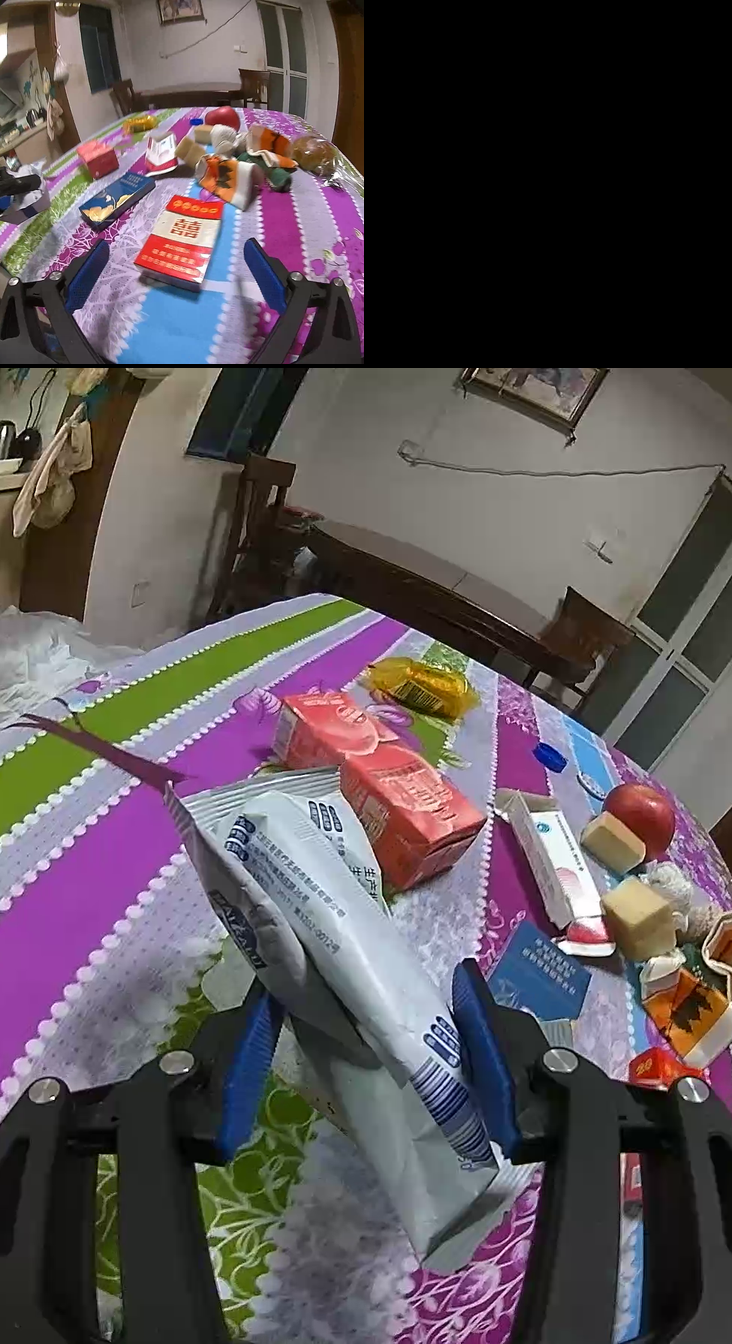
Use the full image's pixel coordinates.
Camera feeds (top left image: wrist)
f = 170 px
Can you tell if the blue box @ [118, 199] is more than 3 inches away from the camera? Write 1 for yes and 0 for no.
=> 1
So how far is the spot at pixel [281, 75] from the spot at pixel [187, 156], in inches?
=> 102.1 inches
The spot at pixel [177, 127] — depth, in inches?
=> 20.1 inches
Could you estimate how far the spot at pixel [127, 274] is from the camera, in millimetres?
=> 129 millimetres
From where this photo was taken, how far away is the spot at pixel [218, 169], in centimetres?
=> 21.1 centimetres
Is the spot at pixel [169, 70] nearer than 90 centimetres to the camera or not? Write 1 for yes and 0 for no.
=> 0
